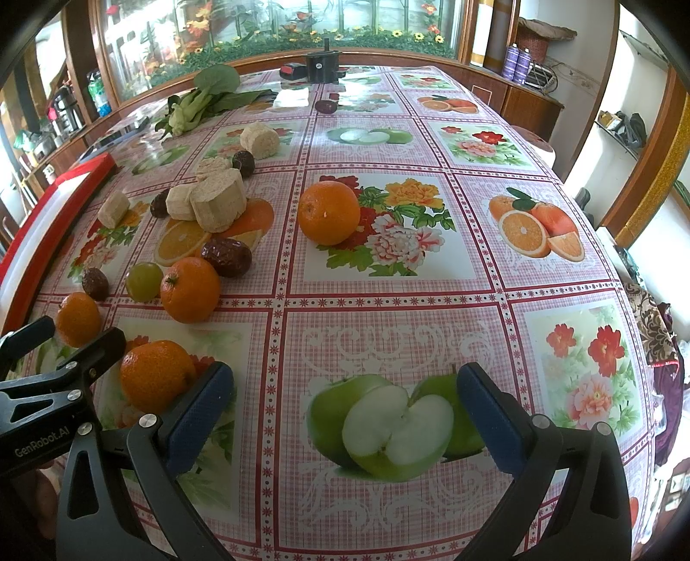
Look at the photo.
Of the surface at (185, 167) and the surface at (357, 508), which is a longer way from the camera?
The surface at (185, 167)
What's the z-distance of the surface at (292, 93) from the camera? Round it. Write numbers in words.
Thirteen inches
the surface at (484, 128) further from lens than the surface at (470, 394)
Yes
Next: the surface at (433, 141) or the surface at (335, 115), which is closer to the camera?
The surface at (433, 141)
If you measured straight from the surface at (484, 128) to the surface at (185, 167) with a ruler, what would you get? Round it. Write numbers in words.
Thirteen inches
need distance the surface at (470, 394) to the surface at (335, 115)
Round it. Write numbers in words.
Twelve inches
